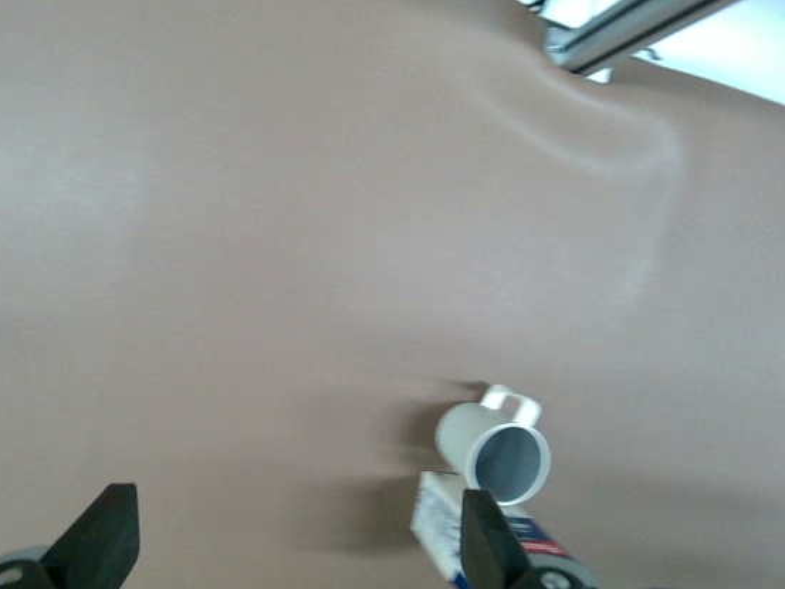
Operator check: the milk near (445, 525) left or right of TCP?
Answer:
Right.
How far must the end effector move forward until its tips are level with the milk near (445, 525)?
Answer:
0.378 m.
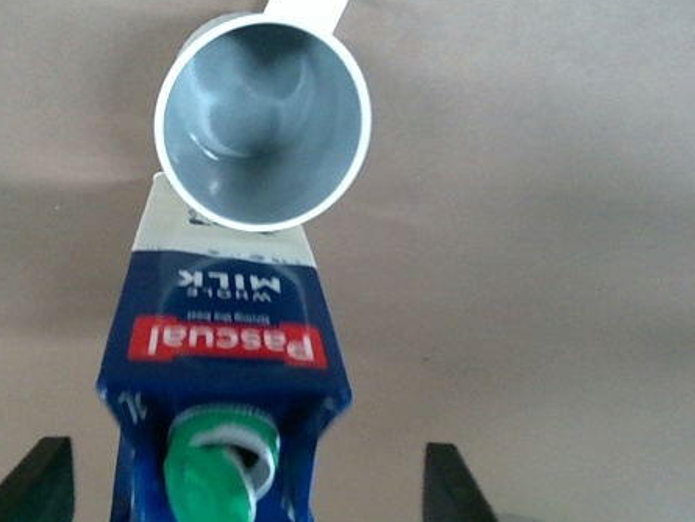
How far must the end effector move forward until its tips are level with the cream-white cup?
Answer:
0.164 m.
